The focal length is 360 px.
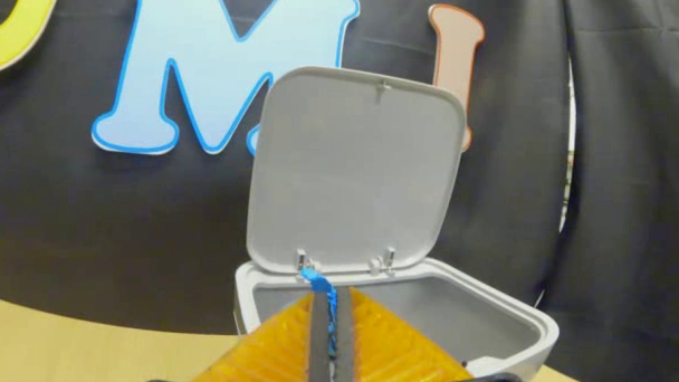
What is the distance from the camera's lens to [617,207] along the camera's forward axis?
0.640 m

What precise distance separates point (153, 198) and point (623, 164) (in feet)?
3.114

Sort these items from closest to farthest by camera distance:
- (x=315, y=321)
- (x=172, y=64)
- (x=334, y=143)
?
(x=315, y=321)
(x=334, y=143)
(x=172, y=64)

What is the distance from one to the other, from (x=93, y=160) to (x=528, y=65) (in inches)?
36.77

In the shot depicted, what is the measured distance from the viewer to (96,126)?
16.76 inches

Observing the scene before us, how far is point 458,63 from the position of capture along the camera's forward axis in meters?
0.663

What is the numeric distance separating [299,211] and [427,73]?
48.0 cm

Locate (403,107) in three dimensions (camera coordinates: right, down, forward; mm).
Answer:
(64, -92, 340)

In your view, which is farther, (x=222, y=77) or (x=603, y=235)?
(x=603, y=235)

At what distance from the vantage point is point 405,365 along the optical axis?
0.089 meters

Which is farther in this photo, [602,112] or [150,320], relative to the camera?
[602,112]

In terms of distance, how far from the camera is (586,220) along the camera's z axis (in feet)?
2.308

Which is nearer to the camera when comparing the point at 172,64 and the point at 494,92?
the point at 172,64

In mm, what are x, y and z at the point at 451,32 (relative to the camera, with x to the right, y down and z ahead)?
(236, -357, 637)

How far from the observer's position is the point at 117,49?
0.414 m

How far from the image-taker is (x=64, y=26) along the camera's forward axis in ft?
1.193

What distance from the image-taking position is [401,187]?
370 mm

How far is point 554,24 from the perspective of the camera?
28.85 inches

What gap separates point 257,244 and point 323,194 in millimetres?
82

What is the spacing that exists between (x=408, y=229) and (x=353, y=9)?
437mm

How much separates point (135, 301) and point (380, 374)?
23.05 inches

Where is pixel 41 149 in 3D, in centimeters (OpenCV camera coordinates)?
(-44.6, -4.8, 39.8)

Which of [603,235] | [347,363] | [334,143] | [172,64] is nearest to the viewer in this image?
[347,363]
